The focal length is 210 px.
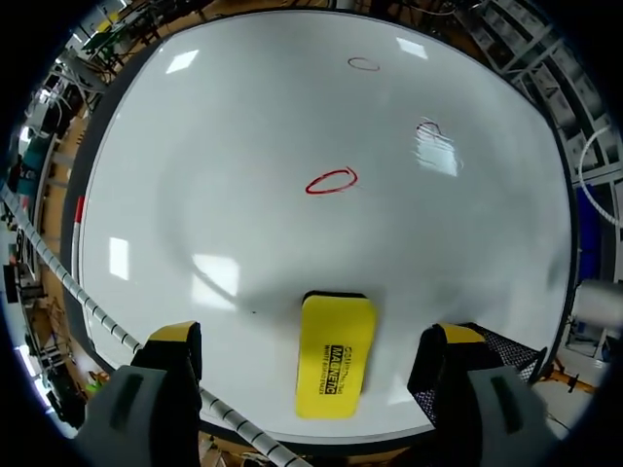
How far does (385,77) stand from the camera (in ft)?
0.53

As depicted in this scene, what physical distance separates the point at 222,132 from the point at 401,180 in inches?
6.48

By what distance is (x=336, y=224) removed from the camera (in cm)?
15.4

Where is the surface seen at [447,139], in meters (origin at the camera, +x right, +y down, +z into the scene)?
(0.133, -0.101, 0.160)

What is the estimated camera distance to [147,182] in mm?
152

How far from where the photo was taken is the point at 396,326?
0.15m

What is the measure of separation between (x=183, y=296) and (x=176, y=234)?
54 mm

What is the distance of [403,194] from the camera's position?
15.6cm

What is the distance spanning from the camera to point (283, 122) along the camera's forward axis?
157mm

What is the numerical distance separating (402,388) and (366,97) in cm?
28.5

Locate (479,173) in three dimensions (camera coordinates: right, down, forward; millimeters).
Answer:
(173, -69, 160)

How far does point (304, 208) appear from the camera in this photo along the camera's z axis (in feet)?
0.51

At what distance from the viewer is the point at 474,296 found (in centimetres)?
15.3

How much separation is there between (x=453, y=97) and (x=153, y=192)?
352 millimetres

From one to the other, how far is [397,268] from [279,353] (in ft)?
0.39

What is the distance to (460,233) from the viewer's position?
15.6 centimetres

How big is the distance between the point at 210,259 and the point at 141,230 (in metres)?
0.09

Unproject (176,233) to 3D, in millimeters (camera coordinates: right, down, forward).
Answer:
(-123, -5, 151)
